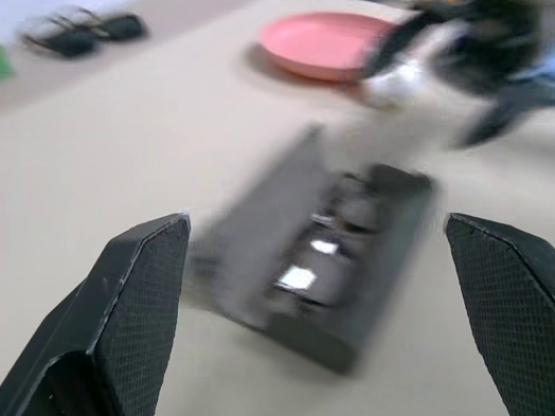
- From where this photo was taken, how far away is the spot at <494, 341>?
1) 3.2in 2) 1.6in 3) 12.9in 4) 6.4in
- 1)
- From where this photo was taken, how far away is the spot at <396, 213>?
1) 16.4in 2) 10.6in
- 2)
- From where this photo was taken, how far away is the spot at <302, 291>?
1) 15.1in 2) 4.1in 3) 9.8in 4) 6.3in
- 3)
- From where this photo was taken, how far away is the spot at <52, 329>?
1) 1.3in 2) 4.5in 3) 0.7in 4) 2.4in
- 4)
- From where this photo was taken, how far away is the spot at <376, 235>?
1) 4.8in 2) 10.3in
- 2)
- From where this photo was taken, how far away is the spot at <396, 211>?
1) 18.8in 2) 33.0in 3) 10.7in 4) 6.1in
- 3)
